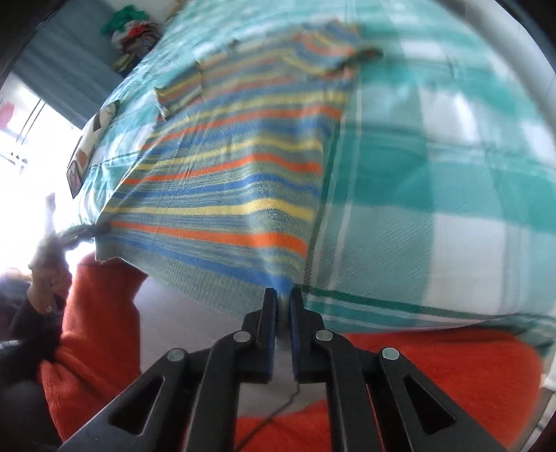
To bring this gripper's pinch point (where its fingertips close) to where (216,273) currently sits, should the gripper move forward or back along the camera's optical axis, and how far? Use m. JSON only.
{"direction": "forward", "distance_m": 0.048}

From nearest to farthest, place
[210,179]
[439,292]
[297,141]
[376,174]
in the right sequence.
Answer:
1. [439,292]
2. [376,174]
3. [297,141]
4. [210,179]

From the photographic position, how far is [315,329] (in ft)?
0.276

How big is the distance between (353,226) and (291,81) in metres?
0.211

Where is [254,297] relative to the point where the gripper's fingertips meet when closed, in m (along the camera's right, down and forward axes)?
(-0.022, 0.008, 0.033)

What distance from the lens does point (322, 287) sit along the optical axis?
151 mm

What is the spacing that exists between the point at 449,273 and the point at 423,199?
5.9 cm

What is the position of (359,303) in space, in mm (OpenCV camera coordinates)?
(56, 45, 141)

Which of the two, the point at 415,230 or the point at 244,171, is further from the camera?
the point at 244,171

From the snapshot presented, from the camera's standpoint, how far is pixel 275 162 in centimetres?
17.8

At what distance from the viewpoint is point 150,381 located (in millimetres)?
50

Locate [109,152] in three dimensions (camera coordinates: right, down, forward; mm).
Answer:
(-451, -230, 396)

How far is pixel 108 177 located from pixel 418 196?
0.535m

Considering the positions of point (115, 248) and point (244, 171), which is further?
point (115, 248)

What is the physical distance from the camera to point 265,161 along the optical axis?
0.591ft

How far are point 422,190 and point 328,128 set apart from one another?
0.104 meters

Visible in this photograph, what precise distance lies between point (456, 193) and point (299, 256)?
13.6 cm

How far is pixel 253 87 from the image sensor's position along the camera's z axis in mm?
243

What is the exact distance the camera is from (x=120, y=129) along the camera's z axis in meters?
0.413

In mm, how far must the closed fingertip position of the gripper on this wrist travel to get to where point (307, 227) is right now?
57

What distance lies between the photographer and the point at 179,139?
0.261 meters

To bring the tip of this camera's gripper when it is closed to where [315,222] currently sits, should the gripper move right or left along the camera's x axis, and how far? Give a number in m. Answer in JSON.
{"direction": "right", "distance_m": 0.025}

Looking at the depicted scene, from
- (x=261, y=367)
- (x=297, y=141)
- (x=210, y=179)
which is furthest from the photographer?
(x=210, y=179)

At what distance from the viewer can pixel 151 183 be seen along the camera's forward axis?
251mm

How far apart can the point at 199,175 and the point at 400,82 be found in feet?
0.854

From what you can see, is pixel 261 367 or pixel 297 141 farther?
pixel 297 141

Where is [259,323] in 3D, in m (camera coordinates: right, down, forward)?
(-0.009, 0.035, 0.085)
